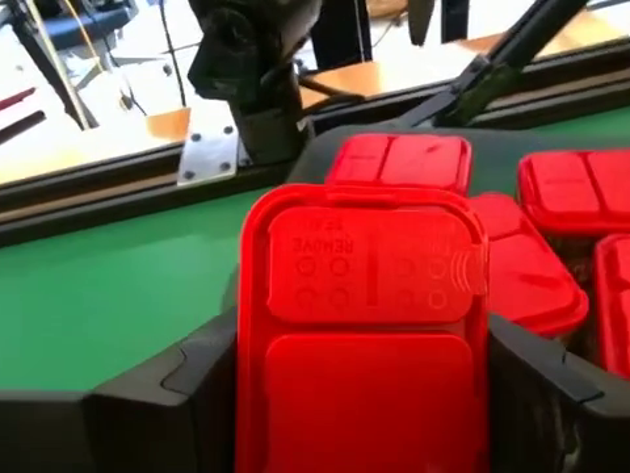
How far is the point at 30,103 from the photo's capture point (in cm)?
249.6

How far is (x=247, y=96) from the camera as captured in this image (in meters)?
0.289

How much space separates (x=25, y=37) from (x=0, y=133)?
107.2cm

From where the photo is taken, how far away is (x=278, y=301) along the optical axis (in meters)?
0.077

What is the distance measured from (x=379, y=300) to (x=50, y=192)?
39.5cm

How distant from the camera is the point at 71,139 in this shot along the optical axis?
445 mm

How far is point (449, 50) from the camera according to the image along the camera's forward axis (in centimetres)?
42.3

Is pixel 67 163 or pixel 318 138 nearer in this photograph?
pixel 318 138

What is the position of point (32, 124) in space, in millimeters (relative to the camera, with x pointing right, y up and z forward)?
(-1609, 638, 2410)

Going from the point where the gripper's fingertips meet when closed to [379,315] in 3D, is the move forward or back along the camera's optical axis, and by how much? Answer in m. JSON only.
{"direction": "back", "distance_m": 0.033}

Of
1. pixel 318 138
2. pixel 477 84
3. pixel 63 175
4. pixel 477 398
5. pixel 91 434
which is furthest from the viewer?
pixel 63 175

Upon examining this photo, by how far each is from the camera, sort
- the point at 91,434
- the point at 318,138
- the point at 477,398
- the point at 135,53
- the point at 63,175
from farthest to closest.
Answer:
the point at 135,53
the point at 63,175
the point at 318,138
the point at 477,398
the point at 91,434

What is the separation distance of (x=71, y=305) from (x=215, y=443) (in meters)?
0.275

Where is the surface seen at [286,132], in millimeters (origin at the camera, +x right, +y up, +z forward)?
(-21, 77, 316)

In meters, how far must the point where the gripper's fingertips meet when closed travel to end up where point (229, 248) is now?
0.207

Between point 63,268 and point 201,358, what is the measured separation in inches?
12.15

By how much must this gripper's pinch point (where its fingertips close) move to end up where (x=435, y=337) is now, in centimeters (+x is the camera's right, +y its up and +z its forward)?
(1.0, 0.3, -3.5)

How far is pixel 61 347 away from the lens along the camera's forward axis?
0.274 metres

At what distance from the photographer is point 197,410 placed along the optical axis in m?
0.063

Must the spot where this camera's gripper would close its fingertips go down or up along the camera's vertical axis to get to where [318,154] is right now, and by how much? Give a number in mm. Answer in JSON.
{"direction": "up", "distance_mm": 80}

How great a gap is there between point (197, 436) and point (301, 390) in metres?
0.019

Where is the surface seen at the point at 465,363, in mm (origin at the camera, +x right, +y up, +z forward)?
(26, -22, 74)

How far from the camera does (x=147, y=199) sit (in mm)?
341

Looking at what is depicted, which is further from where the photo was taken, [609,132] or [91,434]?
[609,132]

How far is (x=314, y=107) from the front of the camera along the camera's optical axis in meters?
0.338

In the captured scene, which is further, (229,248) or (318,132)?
(318,132)

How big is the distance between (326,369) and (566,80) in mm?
375
